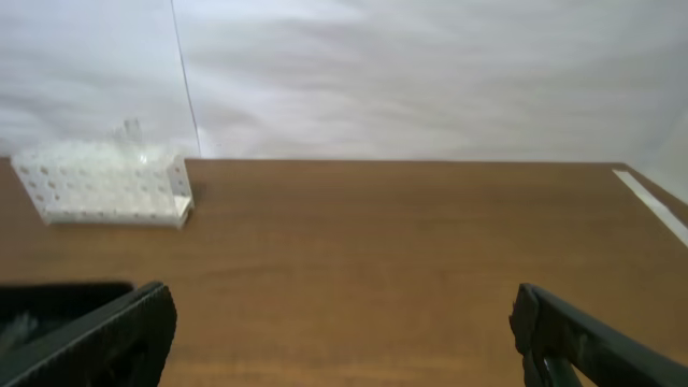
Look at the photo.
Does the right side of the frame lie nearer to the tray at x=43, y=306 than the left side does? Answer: no
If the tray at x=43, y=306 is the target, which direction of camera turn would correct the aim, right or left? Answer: left
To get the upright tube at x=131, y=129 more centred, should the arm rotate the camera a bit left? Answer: yes
